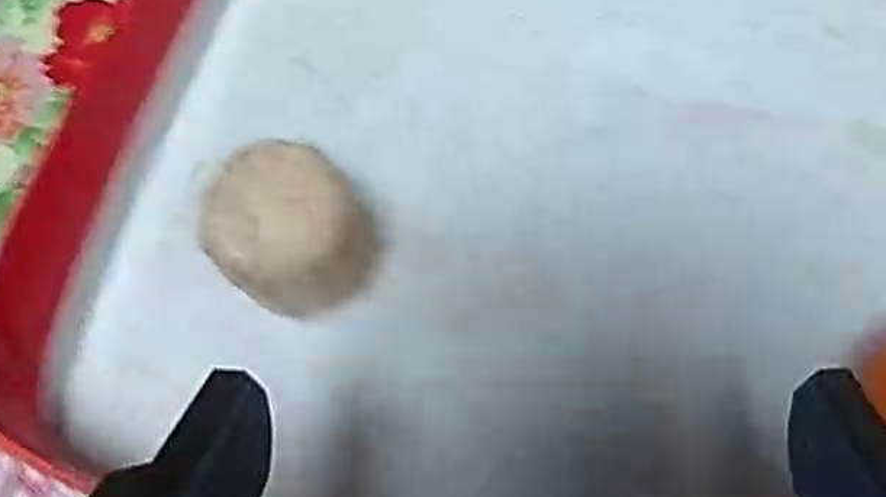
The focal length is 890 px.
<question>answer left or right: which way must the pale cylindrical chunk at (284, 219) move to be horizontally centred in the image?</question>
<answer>right</answer>
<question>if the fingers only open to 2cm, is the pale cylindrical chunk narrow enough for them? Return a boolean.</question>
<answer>False</answer>
